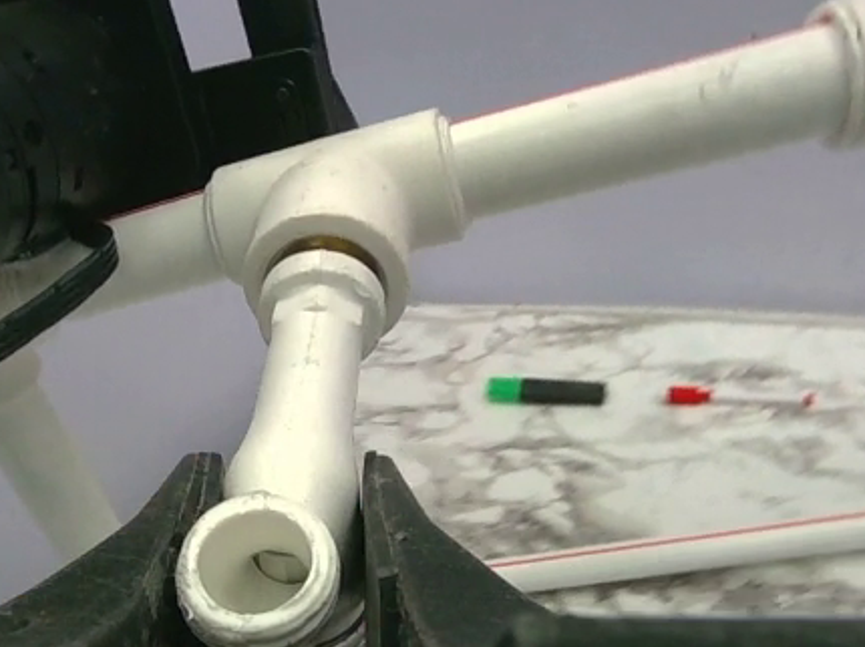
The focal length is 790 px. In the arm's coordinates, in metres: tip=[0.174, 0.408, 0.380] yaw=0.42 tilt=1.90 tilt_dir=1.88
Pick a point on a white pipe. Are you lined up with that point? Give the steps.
White pipe: pixel (765, 93)
Spot straight below the gripper: (295, 478)
Error right in the image ≈ 0.114 m
Error up in the image ≈ 0.053 m
Image right, in the arm's axes = (cos(yaw), sin(yaw)) = (cos(0.42), sin(0.42)) = (0.913, 0.408)
Image up, in the arm's axes = (-sin(yaw), cos(yaw)) = (-0.408, 0.913)
Move = error right · image right + error up · image up = 0.114 · (0.913, 0.408) + 0.053 · (-0.408, 0.913) = (0.082, 0.095) m
New position = tip + move = (0.174, 0.408) + (0.082, 0.095) = (0.256, 0.503) m
Length of the move = √(0.082² + 0.095²) = 0.125 m
Lined up (within 0.02 m)? 0.125 ≥ 0.02, so no
